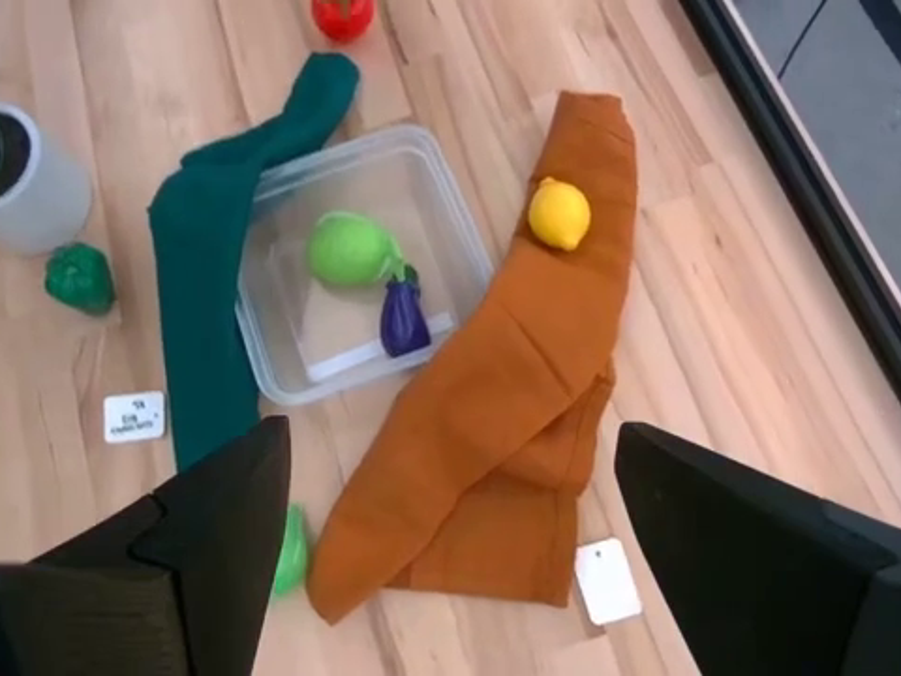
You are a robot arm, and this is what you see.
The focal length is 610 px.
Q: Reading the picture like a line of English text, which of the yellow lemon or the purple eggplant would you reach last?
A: the yellow lemon
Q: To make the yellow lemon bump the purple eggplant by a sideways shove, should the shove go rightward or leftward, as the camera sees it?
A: leftward
